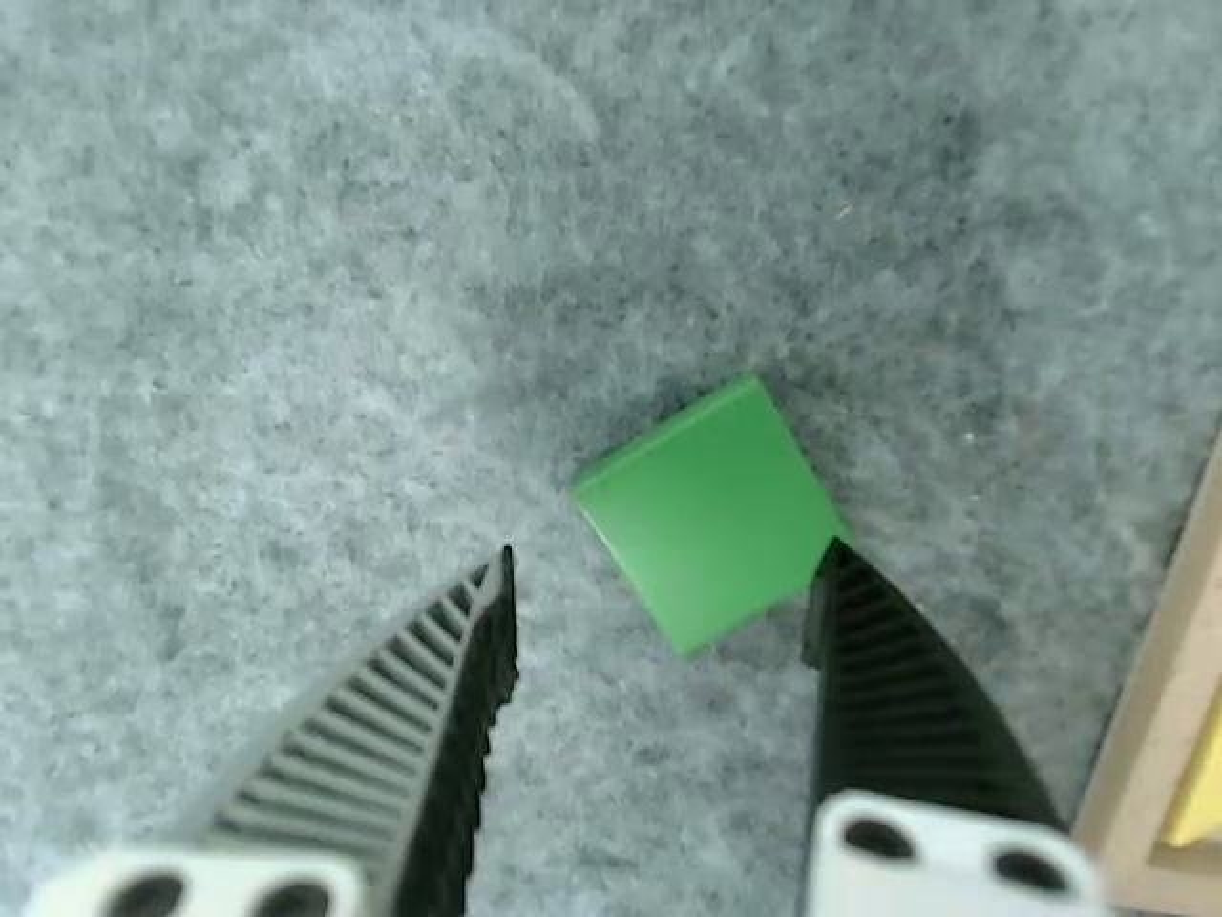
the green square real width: 0.035 meters.
